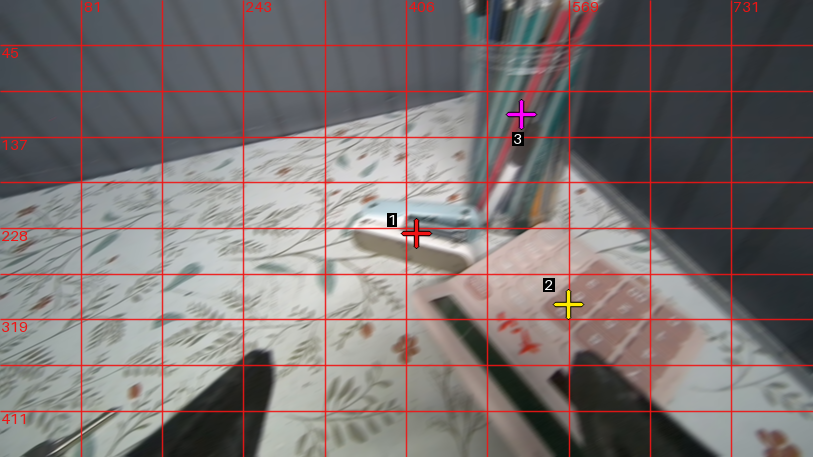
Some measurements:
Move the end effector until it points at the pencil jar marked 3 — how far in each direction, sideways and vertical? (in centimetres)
Pointing the fingers straight at the pencil jar marked 3 calls for a shift of 6.8 centimetres to the right and 3.9 centimetres up.

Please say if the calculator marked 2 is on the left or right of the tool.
For alignment with the calculator marked 2, the direction of travel is right.

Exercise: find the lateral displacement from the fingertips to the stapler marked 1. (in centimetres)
Lining my fingers up with the stapler marked 1 takes a sideways move of 0.2 centimetres to the left.

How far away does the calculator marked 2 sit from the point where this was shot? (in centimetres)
From the viewpoint of this photo, the calculator marked 2 is 19.7 centimetres away.

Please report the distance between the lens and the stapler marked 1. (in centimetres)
From the viewpoint of this photo, the stapler marked 1 is 24.5 centimetres away.

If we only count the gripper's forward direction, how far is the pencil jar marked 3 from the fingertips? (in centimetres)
Counting only the direction the gripper points, the pencil jar marked 3 is ahead of the jaw tips by 14.0 centimetres.

